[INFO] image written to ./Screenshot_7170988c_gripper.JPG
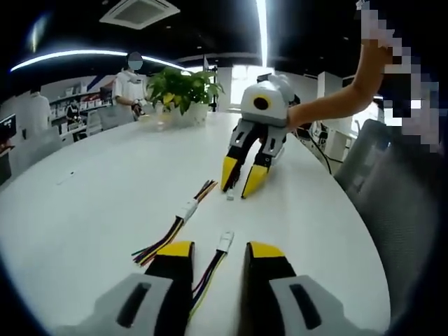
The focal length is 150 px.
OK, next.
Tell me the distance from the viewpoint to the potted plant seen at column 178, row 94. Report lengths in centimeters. Roughly 57.2 centimeters.
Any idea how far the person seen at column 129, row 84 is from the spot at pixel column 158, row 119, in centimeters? They're about 101.3 centimeters apart.
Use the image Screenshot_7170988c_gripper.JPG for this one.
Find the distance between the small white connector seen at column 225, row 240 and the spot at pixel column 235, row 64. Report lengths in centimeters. Around 552.6 centimeters, point to point.
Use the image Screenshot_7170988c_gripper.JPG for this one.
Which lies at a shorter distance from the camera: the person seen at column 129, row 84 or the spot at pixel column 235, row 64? Closer: the person seen at column 129, row 84
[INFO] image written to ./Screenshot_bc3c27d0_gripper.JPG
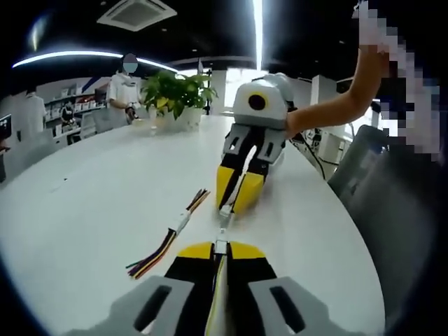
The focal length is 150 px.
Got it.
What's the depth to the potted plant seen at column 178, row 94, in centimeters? Roughly 57.6 centimeters.
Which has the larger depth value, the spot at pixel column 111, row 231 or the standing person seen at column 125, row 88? It's the standing person seen at column 125, row 88.
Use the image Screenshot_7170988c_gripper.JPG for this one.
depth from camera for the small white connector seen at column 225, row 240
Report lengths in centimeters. Roughly 12.9 centimeters from the viewpoint.
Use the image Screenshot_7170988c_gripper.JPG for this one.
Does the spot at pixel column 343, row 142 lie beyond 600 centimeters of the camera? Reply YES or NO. NO
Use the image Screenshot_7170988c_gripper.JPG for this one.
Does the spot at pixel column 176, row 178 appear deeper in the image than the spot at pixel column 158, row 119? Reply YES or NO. NO
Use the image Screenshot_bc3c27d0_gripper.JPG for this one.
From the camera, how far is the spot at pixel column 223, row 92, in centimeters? I'd say 453.6 centimeters.
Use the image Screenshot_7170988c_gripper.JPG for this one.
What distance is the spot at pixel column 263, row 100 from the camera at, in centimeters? 19.3 centimeters from the camera.
